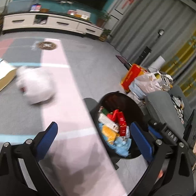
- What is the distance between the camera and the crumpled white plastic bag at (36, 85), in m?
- Around 0.132 metres
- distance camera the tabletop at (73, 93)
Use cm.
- Around 23.4 centimetres
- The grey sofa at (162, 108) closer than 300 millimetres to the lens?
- No
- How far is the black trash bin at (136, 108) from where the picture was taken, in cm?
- Around 34.4 centimetres
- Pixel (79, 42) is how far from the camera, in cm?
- Around 142.8 centimetres
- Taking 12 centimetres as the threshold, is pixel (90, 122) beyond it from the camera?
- Yes
